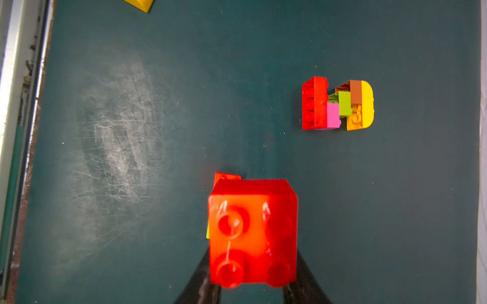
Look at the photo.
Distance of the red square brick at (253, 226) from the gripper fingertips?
about 3.8 centimeters
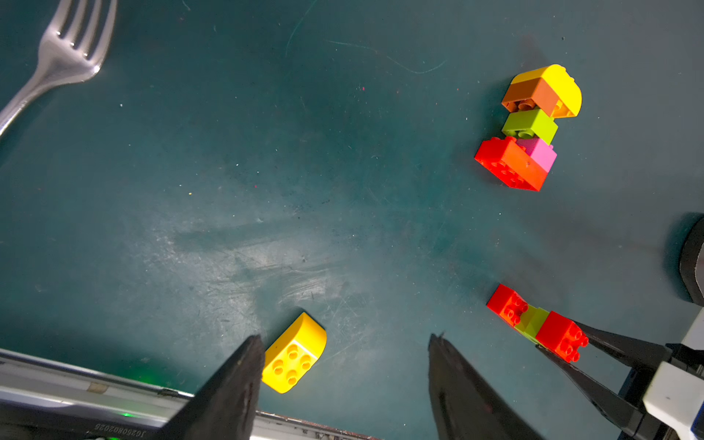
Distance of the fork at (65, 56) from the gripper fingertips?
about 21.8 centimeters
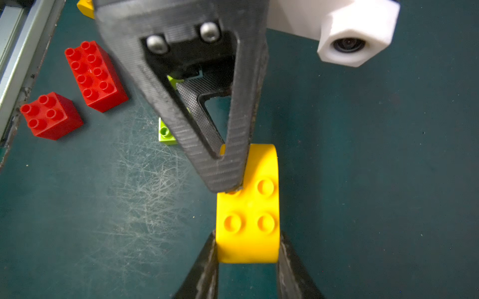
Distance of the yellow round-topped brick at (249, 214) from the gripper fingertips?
about 2.0 centimeters
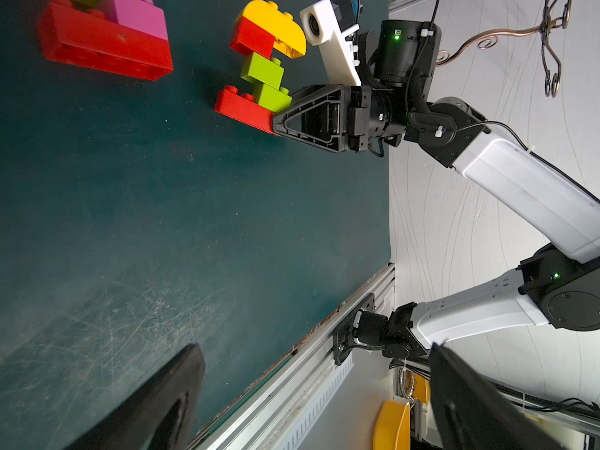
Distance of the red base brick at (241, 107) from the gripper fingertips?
about 20.5 centimeters
